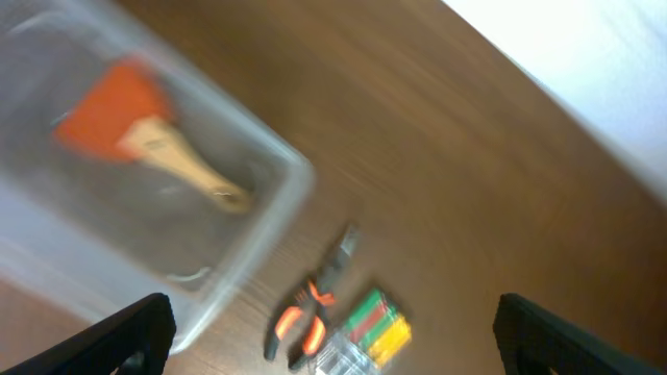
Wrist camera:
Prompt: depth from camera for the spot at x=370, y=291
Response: 15.2 in

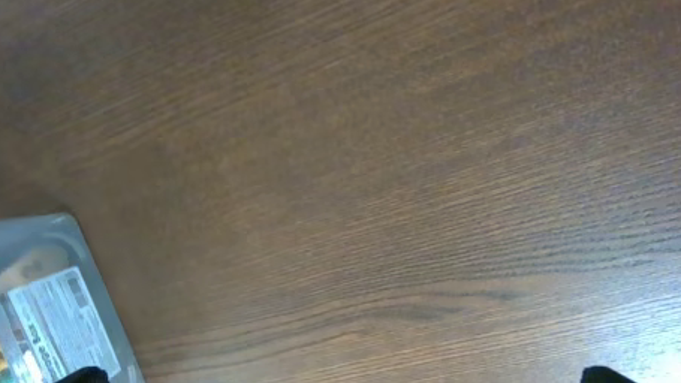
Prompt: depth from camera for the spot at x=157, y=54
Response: 12.9 in

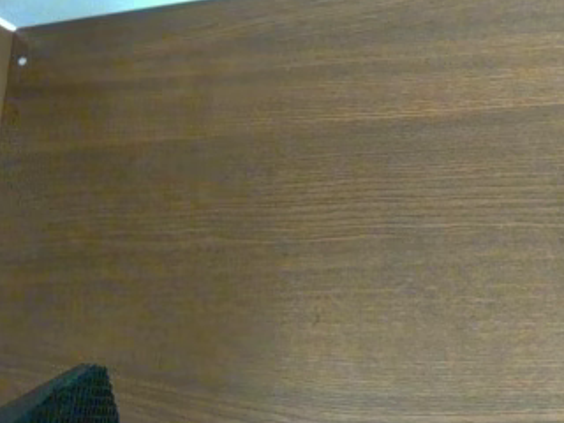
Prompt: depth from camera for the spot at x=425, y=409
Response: 17.5 in

